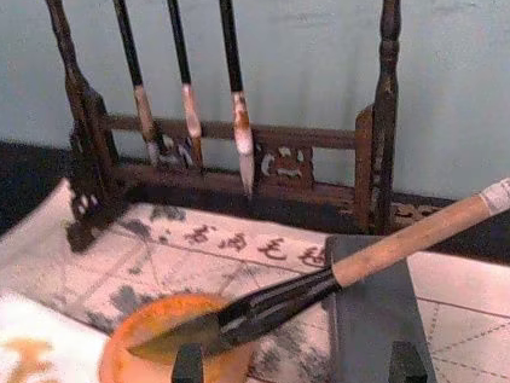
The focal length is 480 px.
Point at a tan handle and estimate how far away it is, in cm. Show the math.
Location: (469, 212)
Endpoints: (334, 276), (485, 204)
Span in the image = sqrt((485 - 334)**2 + (276 - 204)**2) = 167 px
Real span ~ 8.0 cm
Distance from the camera = focal length * real span / span in the image = 480 * 8.0 / 167 = 23.0 cm
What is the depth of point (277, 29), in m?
0.43
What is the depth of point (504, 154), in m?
0.40
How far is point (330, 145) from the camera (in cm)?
32.8
